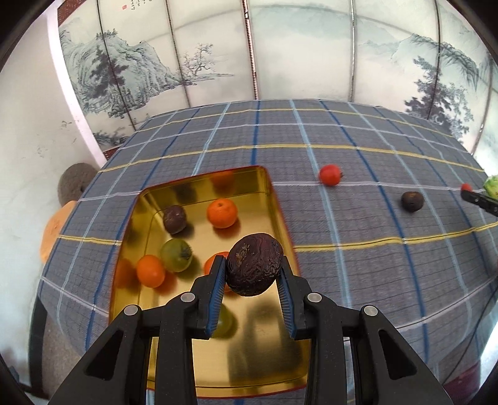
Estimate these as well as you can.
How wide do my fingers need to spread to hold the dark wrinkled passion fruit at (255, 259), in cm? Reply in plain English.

To fit around the dark wrinkled passion fruit at (255, 259), the fingers should spread 3.0 centimetres.

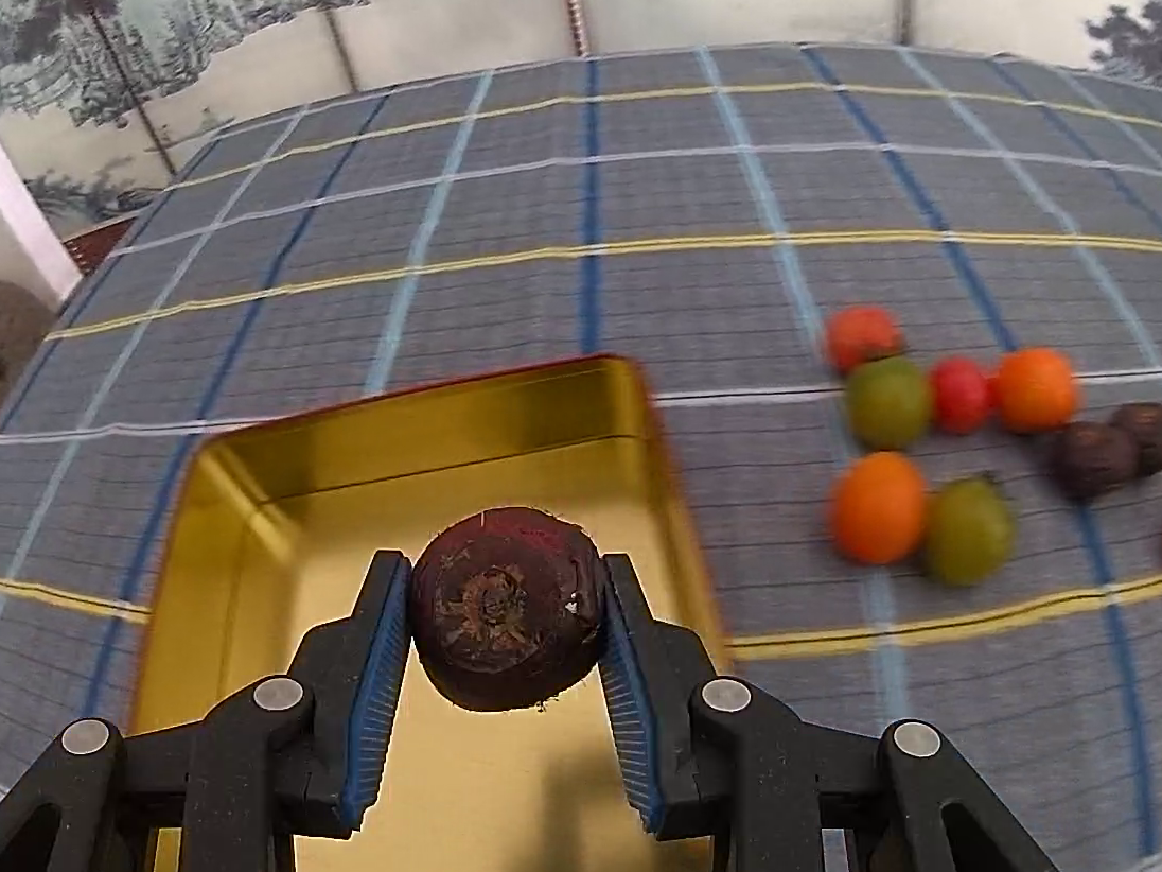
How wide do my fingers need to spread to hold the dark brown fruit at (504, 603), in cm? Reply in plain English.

To fit around the dark brown fruit at (504, 603), the fingers should spread 3.1 centimetres.

